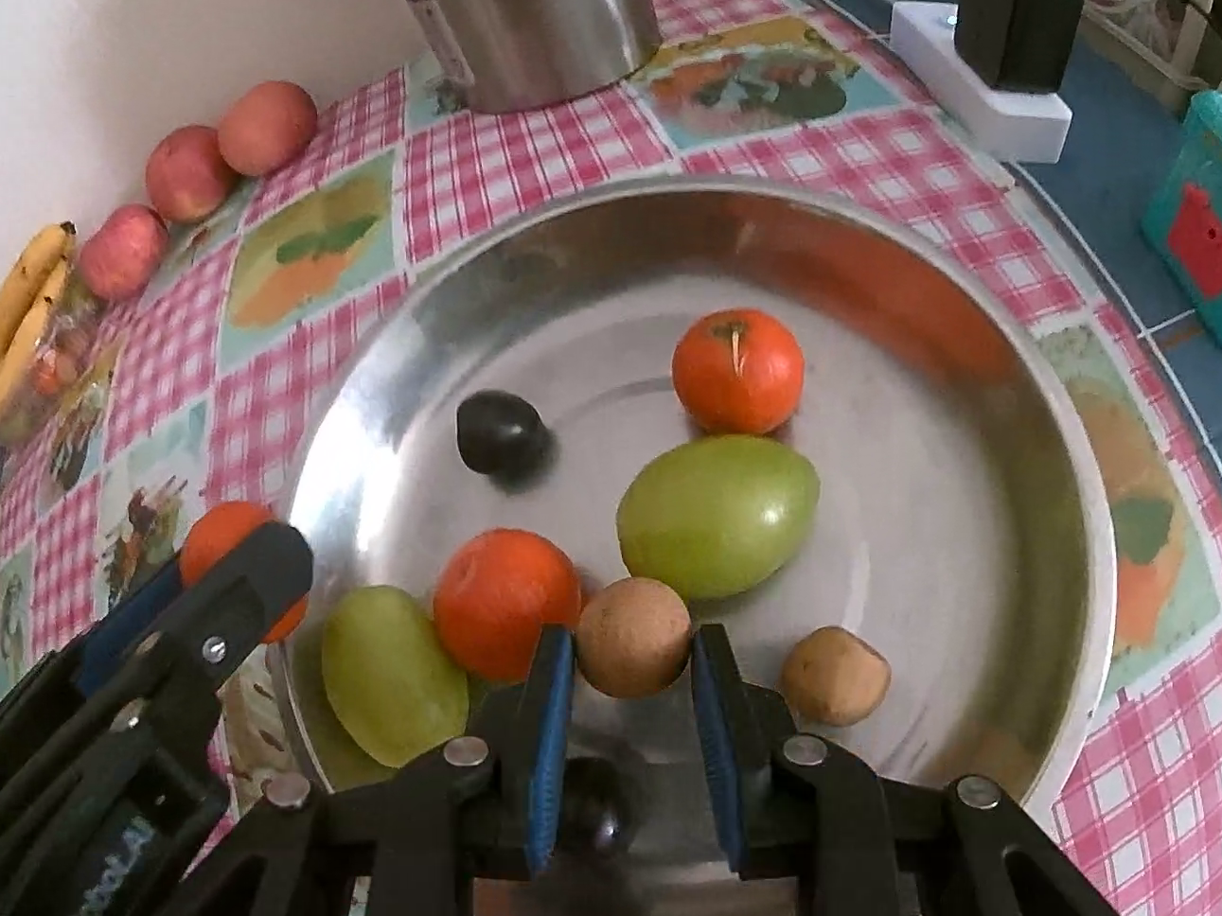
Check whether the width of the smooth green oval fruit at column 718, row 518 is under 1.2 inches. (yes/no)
No.
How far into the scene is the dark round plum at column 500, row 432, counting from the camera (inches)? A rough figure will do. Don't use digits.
Seven inches.
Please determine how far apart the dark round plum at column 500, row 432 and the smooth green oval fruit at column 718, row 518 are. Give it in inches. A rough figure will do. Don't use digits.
Three inches.
